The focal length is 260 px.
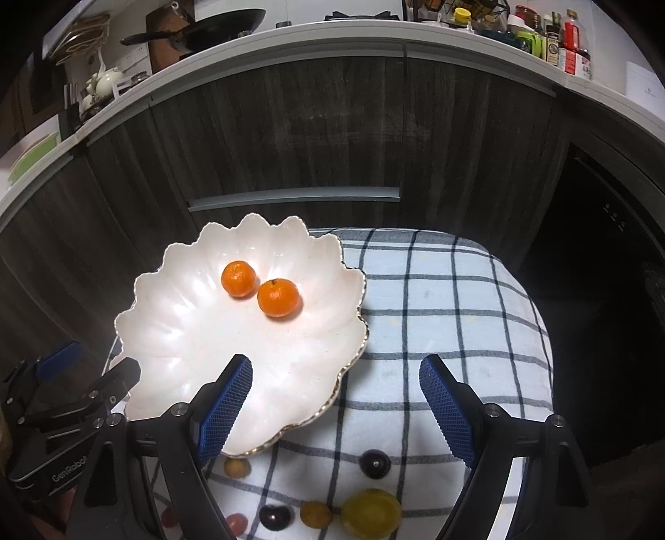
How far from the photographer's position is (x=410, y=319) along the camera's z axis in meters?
0.278

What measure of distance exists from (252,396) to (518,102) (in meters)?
0.687

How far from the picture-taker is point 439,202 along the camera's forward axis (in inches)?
22.27

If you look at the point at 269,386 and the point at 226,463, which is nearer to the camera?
the point at 226,463

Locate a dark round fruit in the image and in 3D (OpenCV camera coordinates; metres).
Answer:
(375, 464), at (0.032, 0.143, 0.168)

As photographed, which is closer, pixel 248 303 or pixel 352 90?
pixel 248 303

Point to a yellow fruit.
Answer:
(371,513)

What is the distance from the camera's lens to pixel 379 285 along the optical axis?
31.3 centimetres

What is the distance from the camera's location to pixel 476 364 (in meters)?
0.230

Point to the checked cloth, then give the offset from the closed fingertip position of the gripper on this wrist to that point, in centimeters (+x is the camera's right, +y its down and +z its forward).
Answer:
(436, 299), offset (11.9, -2.1, 16.1)

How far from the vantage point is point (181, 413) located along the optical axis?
0.068 m

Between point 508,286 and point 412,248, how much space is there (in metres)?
0.148

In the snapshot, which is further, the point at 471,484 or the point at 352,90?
the point at 352,90

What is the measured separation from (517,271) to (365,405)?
704 mm

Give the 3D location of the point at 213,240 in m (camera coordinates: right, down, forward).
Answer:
(-0.165, -0.062, 0.314)

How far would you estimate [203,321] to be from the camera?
288 millimetres

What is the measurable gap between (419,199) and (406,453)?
543mm

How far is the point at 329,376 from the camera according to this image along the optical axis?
211mm

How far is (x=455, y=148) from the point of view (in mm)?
453

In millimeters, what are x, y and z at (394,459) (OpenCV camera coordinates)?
(52, 153, 185)
